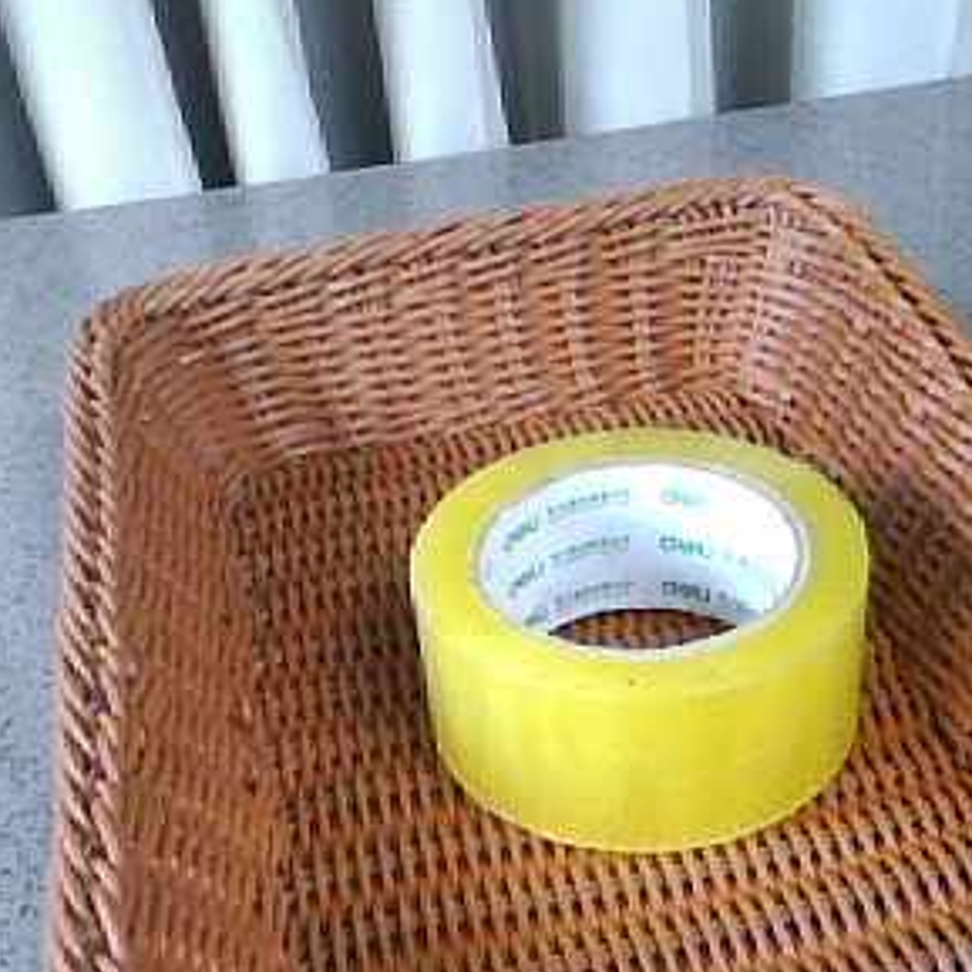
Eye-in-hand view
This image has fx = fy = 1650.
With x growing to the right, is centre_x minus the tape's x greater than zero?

no

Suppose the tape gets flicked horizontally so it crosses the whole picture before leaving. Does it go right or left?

left

